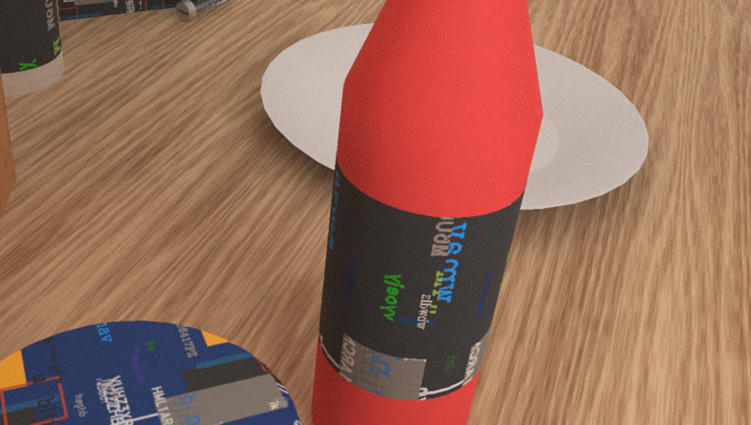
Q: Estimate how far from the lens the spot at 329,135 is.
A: 48.8 cm
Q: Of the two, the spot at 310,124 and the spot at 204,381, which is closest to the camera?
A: the spot at 204,381
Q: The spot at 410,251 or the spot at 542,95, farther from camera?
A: the spot at 542,95
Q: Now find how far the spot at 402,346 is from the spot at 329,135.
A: 23.2 cm
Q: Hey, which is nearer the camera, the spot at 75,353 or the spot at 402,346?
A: the spot at 75,353
